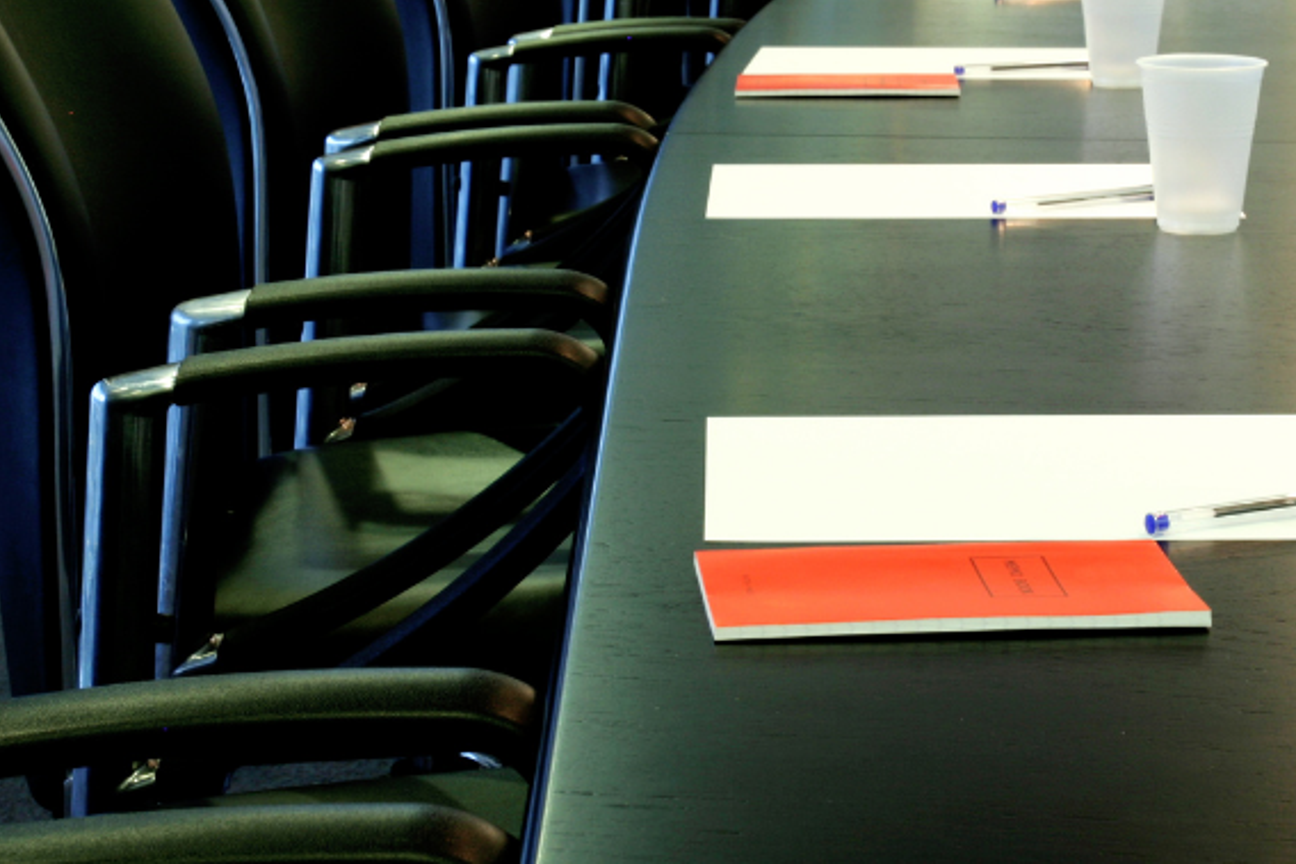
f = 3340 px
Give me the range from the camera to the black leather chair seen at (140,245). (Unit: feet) About 6.2 ft.
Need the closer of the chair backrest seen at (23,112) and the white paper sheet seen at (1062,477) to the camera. I'd say the white paper sheet.
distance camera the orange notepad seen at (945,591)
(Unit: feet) It's roughly 3.8 ft from the lens.
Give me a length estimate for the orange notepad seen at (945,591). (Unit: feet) Approximately 0.6 ft.
